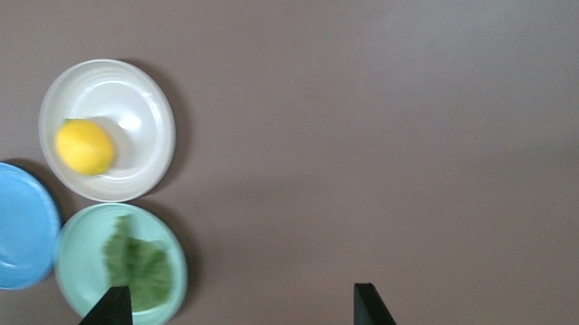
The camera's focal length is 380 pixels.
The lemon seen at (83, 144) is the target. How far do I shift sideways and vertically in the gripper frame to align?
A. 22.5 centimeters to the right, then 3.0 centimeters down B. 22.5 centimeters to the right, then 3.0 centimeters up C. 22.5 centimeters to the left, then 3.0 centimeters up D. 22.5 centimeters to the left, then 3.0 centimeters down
C
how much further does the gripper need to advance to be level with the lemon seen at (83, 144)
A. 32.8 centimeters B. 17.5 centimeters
A
